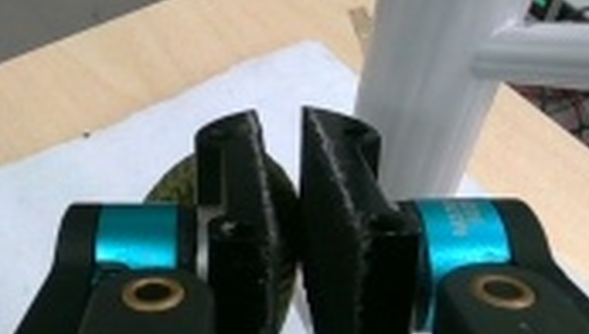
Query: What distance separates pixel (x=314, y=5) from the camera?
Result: 44.3 cm
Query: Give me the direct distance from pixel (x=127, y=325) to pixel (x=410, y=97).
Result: 6.2 cm
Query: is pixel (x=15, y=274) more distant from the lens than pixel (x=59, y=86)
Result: no
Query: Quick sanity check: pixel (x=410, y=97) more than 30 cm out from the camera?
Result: no
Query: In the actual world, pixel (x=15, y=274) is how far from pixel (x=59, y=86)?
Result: 12.3 cm
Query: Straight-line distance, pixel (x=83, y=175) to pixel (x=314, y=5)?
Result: 18.9 cm
